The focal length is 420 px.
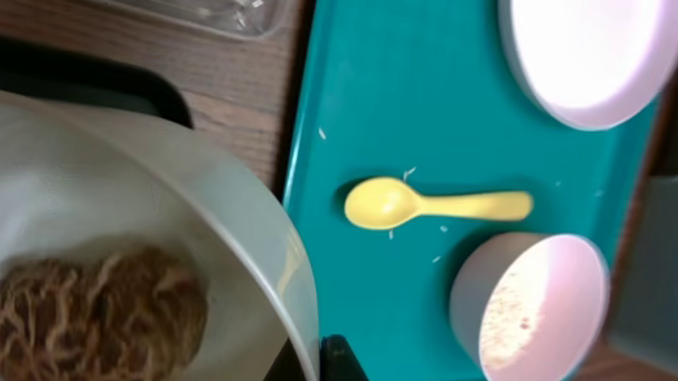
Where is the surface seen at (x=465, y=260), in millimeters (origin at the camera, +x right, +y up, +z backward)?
(93, -52, -316)

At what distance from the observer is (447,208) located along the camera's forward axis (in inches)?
11.27

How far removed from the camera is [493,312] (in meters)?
0.31

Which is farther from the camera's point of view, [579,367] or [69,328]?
[579,367]

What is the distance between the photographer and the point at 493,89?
301 mm

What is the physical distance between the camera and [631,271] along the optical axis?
0.40 m

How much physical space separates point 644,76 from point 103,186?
0.39 meters

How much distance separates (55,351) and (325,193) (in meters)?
0.17

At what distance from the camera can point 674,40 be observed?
0.34m

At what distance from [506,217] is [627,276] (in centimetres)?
18.4

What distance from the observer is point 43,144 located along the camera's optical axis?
9.8cm

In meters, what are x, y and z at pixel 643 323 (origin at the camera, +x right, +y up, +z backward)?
(0.274, -0.120, -0.389)

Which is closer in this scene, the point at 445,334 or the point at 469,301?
the point at 469,301

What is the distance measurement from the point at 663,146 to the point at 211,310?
439mm

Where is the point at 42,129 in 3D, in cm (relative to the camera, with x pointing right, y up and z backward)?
(-6.9, 1.4, -9.5)

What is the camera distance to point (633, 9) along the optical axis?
1.095 feet

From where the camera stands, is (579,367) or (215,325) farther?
(579,367)

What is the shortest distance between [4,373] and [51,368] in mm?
11

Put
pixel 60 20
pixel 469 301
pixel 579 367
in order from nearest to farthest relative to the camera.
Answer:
pixel 60 20, pixel 469 301, pixel 579 367

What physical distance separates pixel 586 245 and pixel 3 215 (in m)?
0.33

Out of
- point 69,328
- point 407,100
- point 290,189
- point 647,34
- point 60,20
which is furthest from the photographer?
point 647,34

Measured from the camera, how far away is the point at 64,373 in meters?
0.11

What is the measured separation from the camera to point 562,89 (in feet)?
1.05
